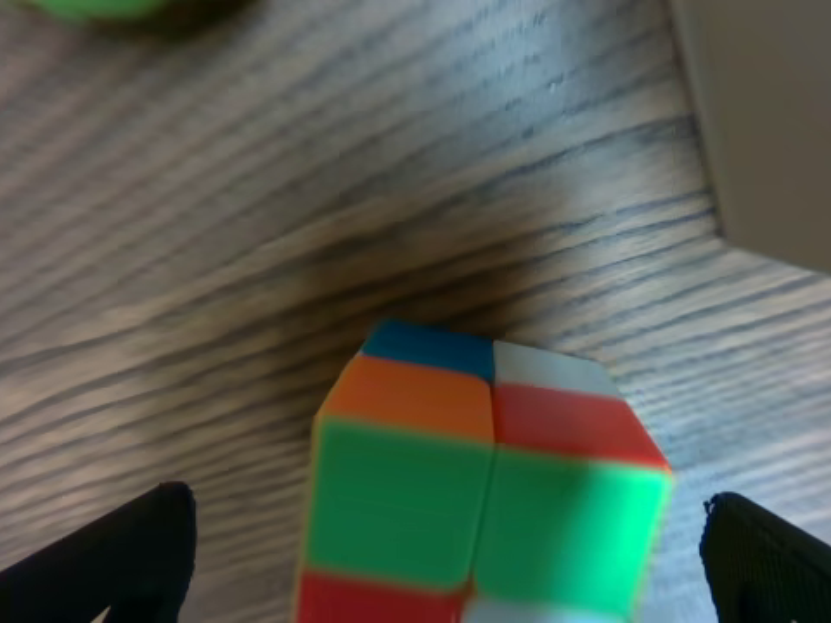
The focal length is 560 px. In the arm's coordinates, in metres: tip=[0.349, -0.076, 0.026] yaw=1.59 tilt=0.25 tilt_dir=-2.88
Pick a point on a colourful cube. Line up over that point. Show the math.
Colourful cube: pixel (494, 481)
Spot straight below the gripper: (446, 511)
Gap right in the image ≈ 0.007 m
Gap up in the image ≈ 0.015 m
Image right, in the arm's axes = (cos(yaw), sin(yaw)) = (cos(1.59), sin(1.59)) = (-0.019, 1.000)
Image up, in the arm's axes = (-sin(yaw), cos(yaw)) = (-1.000, -0.019)
Move = gap right × image right + gap up × image up = 0.007 × (-0.019, 1.000) + 0.015 × (-1.000, -0.019) = (-0.015, 0.007) m
Target = tip + move = (0.349, -0.076) + (-0.015, 0.007) = (0.334, -0.069) m
Distance to move = √((-0.015)² + 0.007²) = 0.017 m
Lined up already (within 0.02 m)? 0.017 < 0.02, so yes
